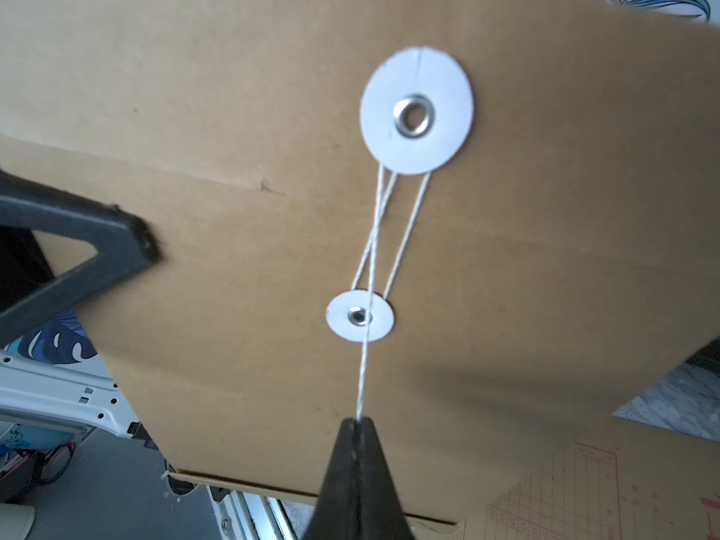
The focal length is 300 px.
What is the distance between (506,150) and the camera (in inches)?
2.89

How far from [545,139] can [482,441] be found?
0.163 meters

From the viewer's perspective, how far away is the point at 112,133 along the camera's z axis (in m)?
0.082

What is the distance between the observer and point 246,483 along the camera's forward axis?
289 millimetres

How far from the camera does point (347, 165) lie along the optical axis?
80 mm

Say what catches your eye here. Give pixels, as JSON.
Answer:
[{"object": "string", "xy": [362, 375]}]

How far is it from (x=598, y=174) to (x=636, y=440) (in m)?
0.393

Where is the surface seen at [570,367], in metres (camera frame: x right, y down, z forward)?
(0.087, 0.037, 0.125)

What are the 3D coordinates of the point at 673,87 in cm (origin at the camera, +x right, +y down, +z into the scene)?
(6.5, -3.5, 6.2)

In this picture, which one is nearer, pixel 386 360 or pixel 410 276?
pixel 410 276

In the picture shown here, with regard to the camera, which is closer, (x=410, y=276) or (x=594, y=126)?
(x=594, y=126)

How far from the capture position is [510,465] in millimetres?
192

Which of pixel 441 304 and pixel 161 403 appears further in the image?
pixel 161 403

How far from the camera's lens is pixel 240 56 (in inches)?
2.66

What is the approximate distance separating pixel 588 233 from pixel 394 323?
6.8 centimetres

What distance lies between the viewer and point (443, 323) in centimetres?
11.7

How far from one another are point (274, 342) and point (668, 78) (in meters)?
0.142

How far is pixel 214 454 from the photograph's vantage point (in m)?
0.242
